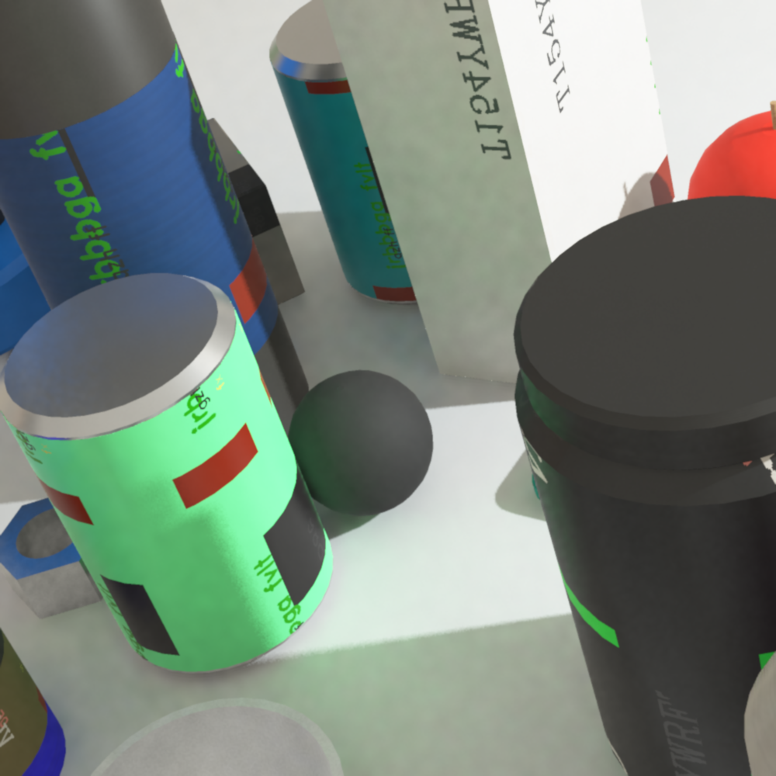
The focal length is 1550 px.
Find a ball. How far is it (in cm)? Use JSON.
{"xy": [361, 442], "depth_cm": 50.0}
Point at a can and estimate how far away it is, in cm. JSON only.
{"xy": [170, 469], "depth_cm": 44.0}
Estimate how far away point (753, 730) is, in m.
0.290
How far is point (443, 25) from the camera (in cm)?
47.2
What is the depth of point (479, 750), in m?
0.445
